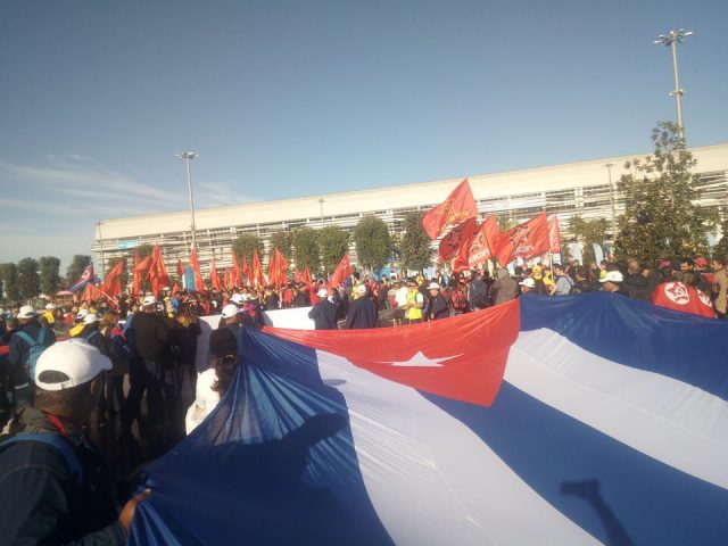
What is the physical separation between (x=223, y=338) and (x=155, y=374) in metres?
3.96

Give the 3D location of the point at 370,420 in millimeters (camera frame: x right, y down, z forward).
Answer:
(40, 937, 3113)

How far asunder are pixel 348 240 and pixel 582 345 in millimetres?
57502

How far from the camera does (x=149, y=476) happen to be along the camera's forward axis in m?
2.16

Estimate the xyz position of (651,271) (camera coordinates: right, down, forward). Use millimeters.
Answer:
(5448, -32, 9289)

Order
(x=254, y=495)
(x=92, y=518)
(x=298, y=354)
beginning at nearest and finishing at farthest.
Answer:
(x=92, y=518)
(x=254, y=495)
(x=298, y=354)

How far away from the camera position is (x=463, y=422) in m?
3.53

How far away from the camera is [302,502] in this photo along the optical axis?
2.34 m

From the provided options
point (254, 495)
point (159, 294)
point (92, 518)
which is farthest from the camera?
point (159, 294)

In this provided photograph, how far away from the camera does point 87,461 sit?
1.84m

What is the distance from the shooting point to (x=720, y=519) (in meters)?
2.60

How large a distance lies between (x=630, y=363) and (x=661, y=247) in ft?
38.9

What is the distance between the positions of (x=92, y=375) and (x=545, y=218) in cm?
1632

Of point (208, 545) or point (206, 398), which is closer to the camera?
point (208, 545)

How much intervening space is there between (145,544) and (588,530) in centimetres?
215

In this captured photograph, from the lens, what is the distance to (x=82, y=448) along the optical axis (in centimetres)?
185

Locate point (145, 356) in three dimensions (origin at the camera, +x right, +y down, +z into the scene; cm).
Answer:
(-338, 129, 755)

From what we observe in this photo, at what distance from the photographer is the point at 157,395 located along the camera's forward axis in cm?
795

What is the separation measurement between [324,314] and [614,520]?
8091mm

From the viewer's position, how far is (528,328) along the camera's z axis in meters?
5.35

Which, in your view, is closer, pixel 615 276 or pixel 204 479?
pixel 204 479

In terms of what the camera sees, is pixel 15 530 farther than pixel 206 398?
No

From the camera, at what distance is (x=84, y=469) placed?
5.79 ft
